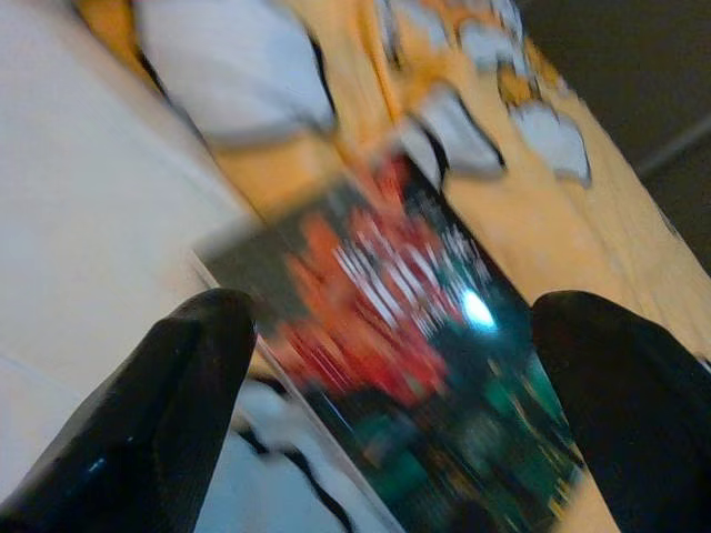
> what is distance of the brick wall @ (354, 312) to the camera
This image doesn't seem to have a brick wall in it.
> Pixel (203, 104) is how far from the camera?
It's roughly 22.9 centimetres from the lens.
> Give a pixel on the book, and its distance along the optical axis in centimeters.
(412, 366), 20.9 centimetres
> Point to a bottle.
No bottle in view, so I can't say.
